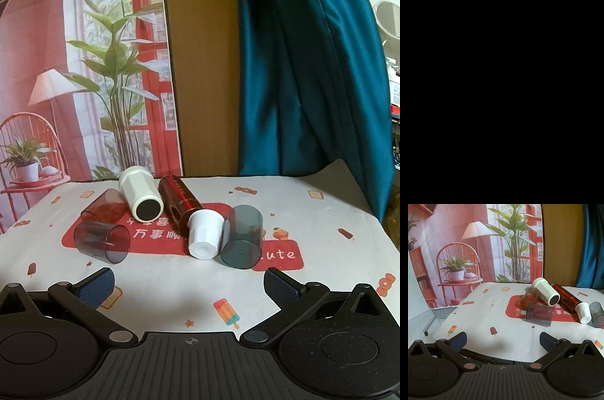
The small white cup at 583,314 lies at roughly 347 mm from the camera.
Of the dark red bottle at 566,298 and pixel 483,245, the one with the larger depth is pixel 483,245.
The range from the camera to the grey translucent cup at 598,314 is 312 mm.
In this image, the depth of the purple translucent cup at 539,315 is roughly 364 mm.
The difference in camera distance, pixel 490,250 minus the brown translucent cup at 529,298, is 348 mm.
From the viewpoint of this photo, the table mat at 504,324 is 405 mm away.
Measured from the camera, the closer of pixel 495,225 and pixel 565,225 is pixel 565,225.
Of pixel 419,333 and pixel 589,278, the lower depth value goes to pixel 589,278.
